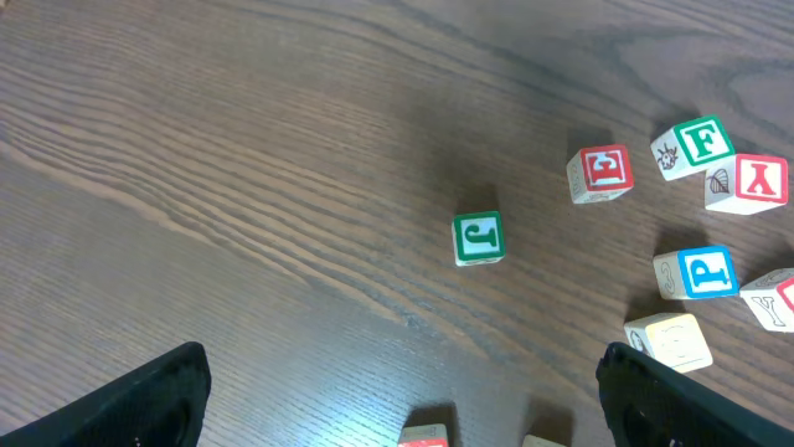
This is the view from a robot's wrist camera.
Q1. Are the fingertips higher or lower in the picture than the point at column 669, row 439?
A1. Higher.

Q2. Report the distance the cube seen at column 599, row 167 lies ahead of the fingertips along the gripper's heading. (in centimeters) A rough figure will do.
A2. Roughly 18 cm.

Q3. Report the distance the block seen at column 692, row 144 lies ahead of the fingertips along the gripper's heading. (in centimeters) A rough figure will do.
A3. Roughly 18 cm.

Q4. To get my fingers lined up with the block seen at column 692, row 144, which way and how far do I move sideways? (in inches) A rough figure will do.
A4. Right by 7 in.

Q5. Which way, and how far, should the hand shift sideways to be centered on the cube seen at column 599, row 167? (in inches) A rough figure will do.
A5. Right by 5 in.

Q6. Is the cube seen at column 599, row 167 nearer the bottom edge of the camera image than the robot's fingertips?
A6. No.

